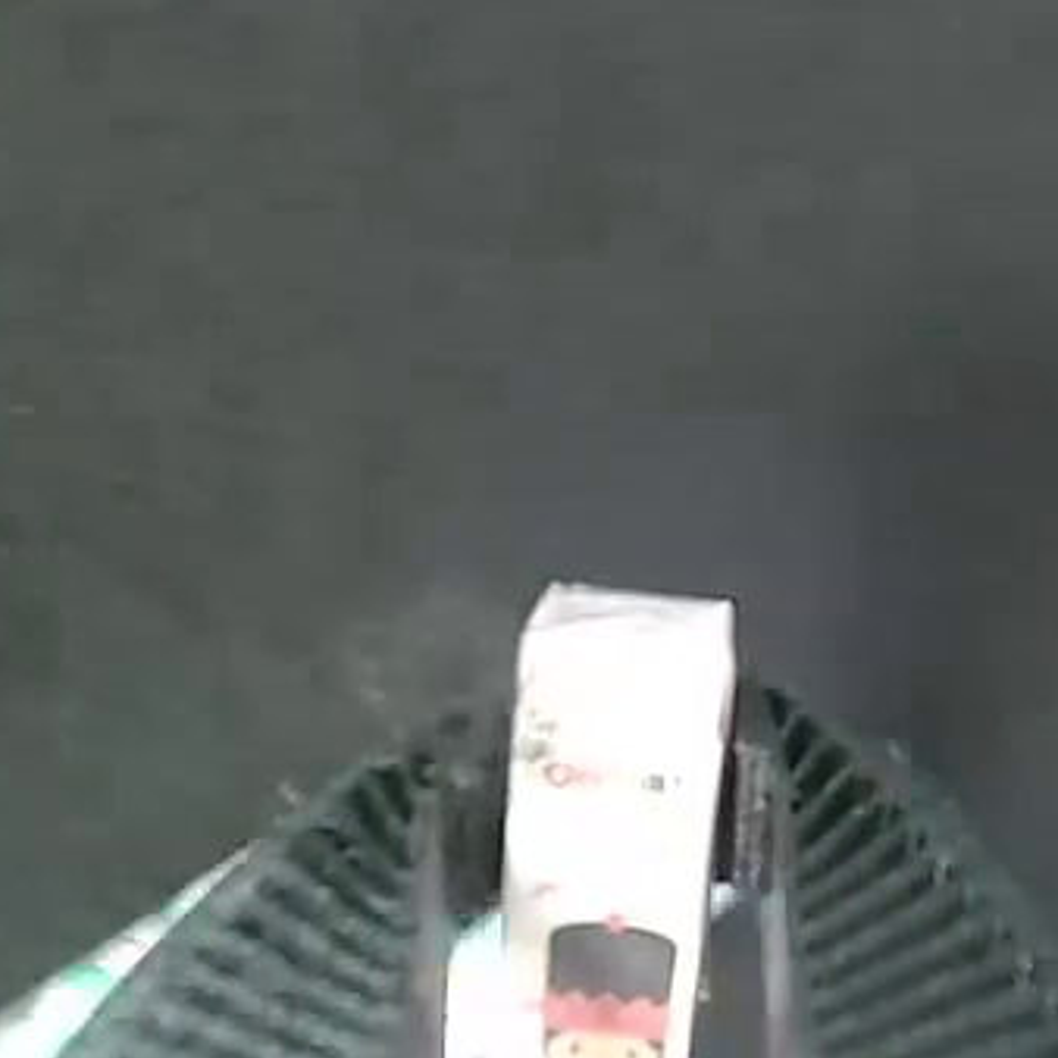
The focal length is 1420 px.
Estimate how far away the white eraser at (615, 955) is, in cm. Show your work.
True span: about 1.6 cm
Opposite edges: (501, 945), (700, 964)
Span in the image = sqrt((700 - 501)^2 + (964 - 945)^2) = 200 px
Distance from the camera = focal length * true span / span in the image = 1420 * 1.6 / 200 = 11.4 cm
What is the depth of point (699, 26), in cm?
17.1
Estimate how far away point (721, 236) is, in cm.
17.5
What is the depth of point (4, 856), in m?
0.186
